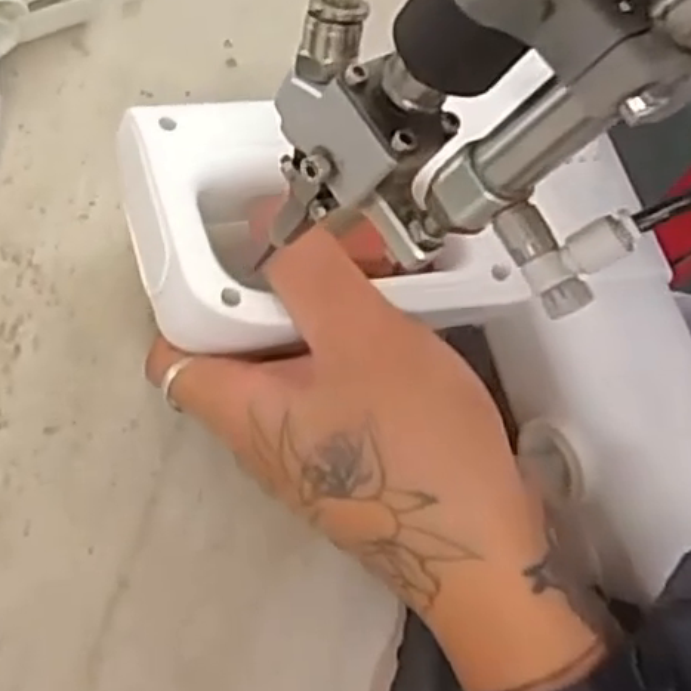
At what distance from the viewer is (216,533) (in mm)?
327

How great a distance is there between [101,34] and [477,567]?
0.885 ft

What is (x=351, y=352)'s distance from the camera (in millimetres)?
264

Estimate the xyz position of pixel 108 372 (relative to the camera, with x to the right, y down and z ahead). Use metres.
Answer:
(-0.094, 0.010, 0.336)

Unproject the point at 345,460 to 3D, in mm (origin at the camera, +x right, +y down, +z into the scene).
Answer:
(-2, 32, 263)

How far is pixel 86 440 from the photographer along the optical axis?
0.33 metres

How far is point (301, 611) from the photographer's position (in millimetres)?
326

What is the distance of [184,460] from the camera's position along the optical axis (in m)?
0.33

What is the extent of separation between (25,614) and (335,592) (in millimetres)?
109

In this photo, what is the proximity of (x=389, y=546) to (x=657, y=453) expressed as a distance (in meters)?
0.10

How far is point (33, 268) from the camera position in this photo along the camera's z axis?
1.113 feet

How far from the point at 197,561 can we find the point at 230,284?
112 millimetres

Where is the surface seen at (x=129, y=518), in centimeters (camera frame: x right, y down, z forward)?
(-8.1, 6.3, 32.3)

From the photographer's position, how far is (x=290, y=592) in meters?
0.33

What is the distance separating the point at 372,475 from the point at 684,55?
5.97 inches

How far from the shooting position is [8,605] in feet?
1.01

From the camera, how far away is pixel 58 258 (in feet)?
1.12
